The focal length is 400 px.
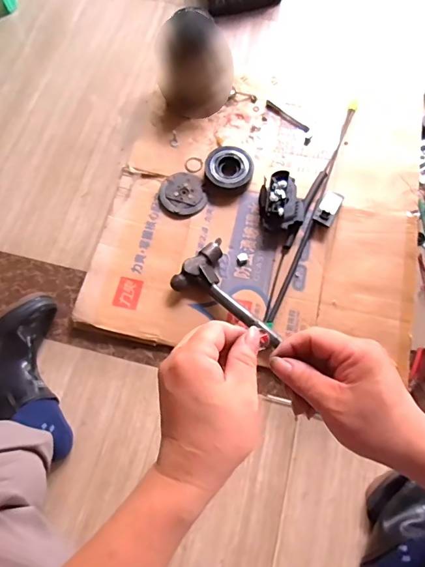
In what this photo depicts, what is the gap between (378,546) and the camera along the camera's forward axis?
61.5cm

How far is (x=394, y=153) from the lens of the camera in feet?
2.918

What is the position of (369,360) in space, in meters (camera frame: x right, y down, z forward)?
(0.113, 0.056, 0.292)

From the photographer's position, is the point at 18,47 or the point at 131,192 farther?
the point at 18,47

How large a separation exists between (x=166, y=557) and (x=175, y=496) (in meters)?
0.035

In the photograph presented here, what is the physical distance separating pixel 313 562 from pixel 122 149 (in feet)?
2.933

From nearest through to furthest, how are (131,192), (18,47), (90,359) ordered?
(90,359), (131,192), (18,47)

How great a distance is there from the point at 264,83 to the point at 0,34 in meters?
0.791

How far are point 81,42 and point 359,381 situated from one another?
1169mm

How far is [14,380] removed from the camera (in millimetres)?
704

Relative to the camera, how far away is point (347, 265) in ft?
2.631

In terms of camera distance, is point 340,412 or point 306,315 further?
point 306,315

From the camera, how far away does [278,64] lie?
1032 millimetres

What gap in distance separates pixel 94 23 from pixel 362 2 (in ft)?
2.404

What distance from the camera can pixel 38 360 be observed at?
0.753 meters

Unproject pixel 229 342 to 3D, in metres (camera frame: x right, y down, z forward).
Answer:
(0.013, 0.045, 0.311)

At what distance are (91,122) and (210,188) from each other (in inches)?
14.13

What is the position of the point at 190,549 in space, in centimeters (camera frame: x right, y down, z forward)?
(-3.7, 43.1, 65.6)

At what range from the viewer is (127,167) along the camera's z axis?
2.944 feet

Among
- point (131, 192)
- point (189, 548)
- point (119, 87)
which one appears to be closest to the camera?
point (189, 548)

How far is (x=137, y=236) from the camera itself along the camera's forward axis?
2.763 ft

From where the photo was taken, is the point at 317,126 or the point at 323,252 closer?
the point at 323,252

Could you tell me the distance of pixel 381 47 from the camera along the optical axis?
104.3 centimetres
